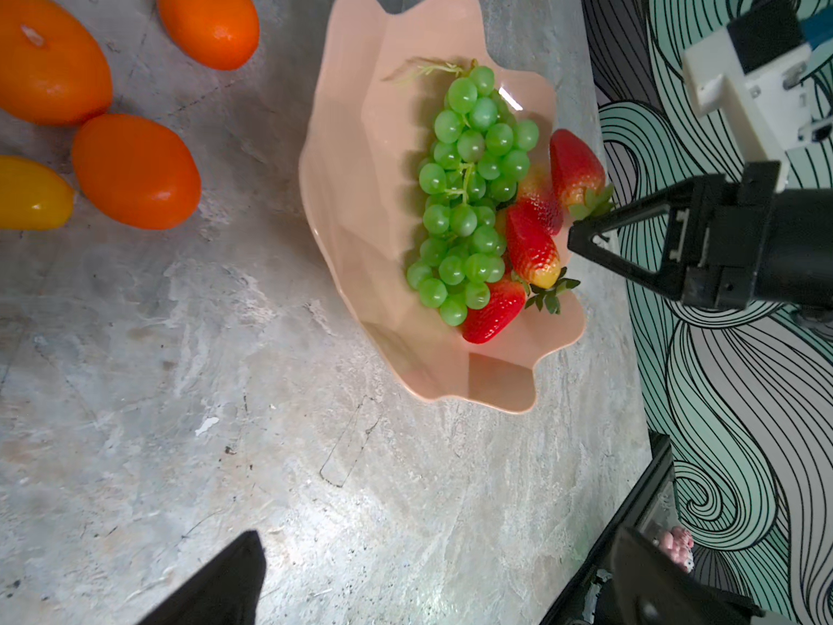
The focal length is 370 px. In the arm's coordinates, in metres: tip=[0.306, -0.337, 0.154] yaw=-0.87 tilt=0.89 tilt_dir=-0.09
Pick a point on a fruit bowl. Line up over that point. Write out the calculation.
Fruit bowl: pixel (377, 105)
Spot straight below the gripper: (269, 457)
Offset right in the picture ≈ 0.044 m
Offset up in the picture ≈ 0.197 m
Picture right, in the arm's axes = (cos(yaw), sin(yaw)) = (cos(-0.87), sin(-0.87)) = (0.645, -0.764)
Picture up, in the arm's axes = (-sin(yaw), cos(yaw)) = (0.764, 0.645)
Move = offset right * picture right + offset up * picture up = 0.044 * (0.645, -0.764) + 0.197 * (0.764, 0.645) = (0.179, 0.093) m
Target = tip + move = (0.306, -0.337) + (0.179, 0.093) = (0.485, -0.244) m
Distance to move = sqrt(0.179^2 + 0.093^2) = 0.202 m
Lined up already (within 0.02 m)? 0.202 >= 0.02, so no
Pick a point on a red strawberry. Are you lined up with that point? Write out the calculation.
Red strawberry: pixel (486, 321)
Spot straight below the gripper: (269, 457)
Offset right in the picture ≈ 0.128 m
Offset up in the picture ≈ 0.077 m
Picture right, in the arm's axes = (cos(yaw), sin(yaw)) = (cos(-0.87), sin(-0.87)) = (0.645, -0.764)
Picture up, in the arm's axes = (-sin(yaw), cos(yaw)) = (0.764, 0.645)
Move = offset right * picture right + offset up * picture up = 0.128 * (0.645, -0.764) + 0.077 * (0.764, 0.645) = (0.141, -0.048) m
Target = tip + move = (0.306, -0.337) + (0.141, -0.048) = (0.447, -0.385) m
Distance to move = sqrt(0.141^2 + (-0.048)^2) = 0.149 m
Lined up (within 0.02 m)? 0.149 >= 0.02, so no
